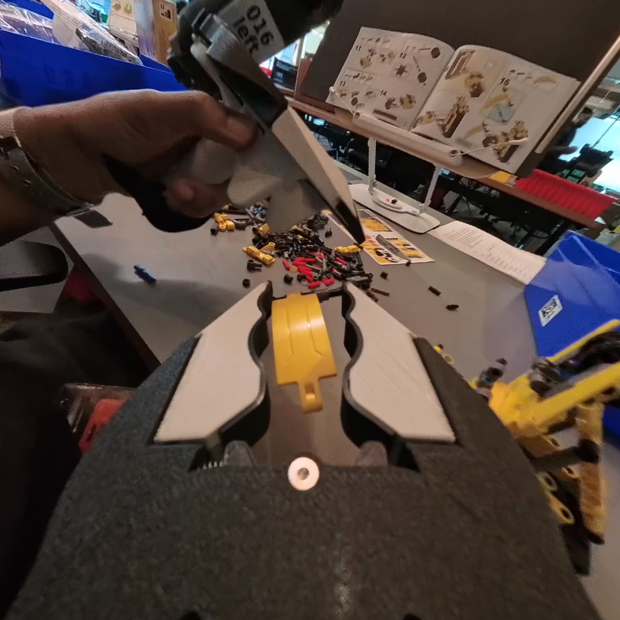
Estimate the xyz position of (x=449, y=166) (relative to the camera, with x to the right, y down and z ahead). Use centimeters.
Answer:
(23.3, -23.9, 43.3)

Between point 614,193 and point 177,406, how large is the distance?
25.430 feet

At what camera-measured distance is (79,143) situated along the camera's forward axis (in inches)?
6.36

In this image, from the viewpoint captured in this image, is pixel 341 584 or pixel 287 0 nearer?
pixel 341 584

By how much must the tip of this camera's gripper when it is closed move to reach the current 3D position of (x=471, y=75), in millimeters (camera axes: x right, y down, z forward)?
(243, -338, 238)

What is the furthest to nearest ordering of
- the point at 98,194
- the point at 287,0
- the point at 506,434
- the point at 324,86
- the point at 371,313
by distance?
the point at 324,86, the point at 98,194, the point at 287,0, the point at 371,313, the point at 506,434

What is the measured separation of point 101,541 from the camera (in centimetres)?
4.5

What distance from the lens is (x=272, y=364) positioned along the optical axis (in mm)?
199

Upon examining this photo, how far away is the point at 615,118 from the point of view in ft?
14.665

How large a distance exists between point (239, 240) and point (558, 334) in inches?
14.73

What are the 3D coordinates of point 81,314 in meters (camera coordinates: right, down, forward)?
(-0.756, 0.013, 0.860)

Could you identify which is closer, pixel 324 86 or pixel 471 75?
pixel 471 75

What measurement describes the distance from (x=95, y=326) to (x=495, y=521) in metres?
0.347

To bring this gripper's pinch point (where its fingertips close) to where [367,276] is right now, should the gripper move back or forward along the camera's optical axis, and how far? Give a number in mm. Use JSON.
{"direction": "forward", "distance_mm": 174}

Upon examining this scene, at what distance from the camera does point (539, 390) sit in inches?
5.08

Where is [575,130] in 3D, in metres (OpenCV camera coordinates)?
(2.509, -1.699, 2.460)

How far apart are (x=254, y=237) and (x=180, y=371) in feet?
0.901

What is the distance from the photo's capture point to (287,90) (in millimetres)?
2201

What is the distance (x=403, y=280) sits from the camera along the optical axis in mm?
352

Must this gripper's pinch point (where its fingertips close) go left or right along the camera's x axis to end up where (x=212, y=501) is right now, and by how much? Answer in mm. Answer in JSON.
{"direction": "left", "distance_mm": 18}

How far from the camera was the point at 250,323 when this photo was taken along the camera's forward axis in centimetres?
10.1

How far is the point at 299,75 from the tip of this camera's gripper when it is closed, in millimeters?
2636

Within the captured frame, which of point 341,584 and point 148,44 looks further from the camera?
point 148,44

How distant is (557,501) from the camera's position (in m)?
0.137

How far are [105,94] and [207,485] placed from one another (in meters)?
0.216

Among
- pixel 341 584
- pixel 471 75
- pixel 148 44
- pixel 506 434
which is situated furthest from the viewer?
pixel 148 44

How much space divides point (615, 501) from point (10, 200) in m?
0.474
